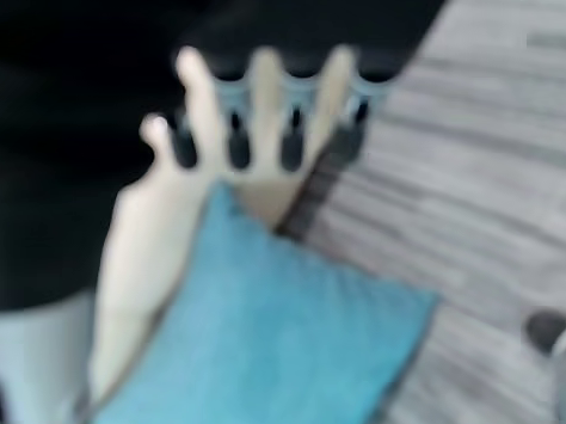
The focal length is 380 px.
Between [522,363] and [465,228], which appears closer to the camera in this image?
[522,363]

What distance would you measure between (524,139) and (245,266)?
0.511 metres

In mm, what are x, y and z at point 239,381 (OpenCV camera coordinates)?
(-57, 221, 481)

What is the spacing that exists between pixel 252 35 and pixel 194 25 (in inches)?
0.61

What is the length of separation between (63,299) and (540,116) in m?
0.753

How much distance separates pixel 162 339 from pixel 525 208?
0.574m

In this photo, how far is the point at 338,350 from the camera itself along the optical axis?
51.0 centimetres

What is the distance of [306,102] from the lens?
126 millimetres

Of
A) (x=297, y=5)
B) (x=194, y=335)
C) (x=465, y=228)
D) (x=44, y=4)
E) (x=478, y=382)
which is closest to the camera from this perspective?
(x=44, y=4)

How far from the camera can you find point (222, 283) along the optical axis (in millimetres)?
487

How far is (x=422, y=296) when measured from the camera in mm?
580

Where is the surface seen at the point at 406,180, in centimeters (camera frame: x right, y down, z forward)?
(23.0, -5.7, 71.2)

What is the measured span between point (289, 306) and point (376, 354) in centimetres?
14.5

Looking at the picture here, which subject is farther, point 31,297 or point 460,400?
point 460,400

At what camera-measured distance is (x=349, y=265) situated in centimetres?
70.3

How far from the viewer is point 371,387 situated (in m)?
0.525

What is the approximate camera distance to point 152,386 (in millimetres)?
471

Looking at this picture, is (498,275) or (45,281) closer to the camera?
(45,281)

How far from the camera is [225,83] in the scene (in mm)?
116

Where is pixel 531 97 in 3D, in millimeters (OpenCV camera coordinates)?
(422, -194, 663)

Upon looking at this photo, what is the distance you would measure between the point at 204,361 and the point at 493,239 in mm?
476

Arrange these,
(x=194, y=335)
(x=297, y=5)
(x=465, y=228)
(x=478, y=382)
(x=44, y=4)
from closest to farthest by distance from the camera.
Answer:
1. (x=44, y=4)
2. (x=297, y=5)
3. (x=194, y=335)
4. (x=478, y=382)
5. (x=465, y=228)

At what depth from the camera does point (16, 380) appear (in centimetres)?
10.0
